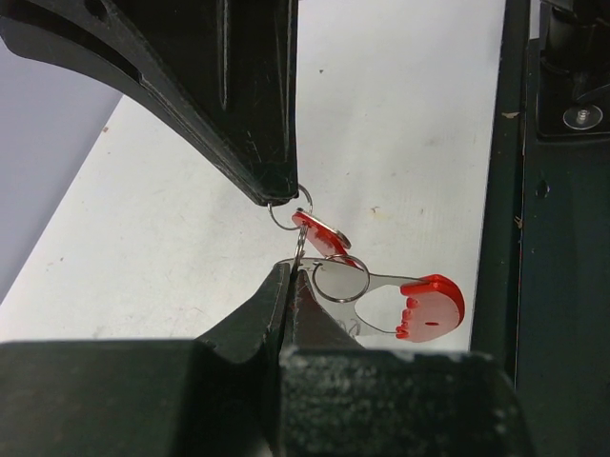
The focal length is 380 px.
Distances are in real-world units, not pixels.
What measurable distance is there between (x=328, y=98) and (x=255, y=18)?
0.407 metres

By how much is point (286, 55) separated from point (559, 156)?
1.068ft

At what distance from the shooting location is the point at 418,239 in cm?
36.2

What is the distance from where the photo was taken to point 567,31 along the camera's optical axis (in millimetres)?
335

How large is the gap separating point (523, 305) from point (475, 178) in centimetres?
13.2

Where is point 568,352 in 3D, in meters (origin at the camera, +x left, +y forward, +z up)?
(-0.196, 0.273, -0.088)

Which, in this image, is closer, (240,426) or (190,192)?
(240,426)

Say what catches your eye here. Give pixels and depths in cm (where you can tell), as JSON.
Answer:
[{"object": "key", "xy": [419, 307], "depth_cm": 17.2}, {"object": "keyring", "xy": [286, 225]}]

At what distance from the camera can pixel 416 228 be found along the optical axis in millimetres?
370

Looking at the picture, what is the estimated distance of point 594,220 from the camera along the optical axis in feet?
1.003

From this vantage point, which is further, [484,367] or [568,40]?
[568,40]

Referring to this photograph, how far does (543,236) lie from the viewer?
1.040 feet

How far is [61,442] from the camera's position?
1.13 inches

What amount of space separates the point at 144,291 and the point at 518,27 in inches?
22.08

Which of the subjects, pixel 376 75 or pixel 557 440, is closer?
pixel 557 440

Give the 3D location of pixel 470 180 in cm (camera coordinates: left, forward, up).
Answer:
(-16.6, 37.0, 5.2)

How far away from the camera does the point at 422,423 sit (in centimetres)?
2.9

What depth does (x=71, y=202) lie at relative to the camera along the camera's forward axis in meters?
0.663
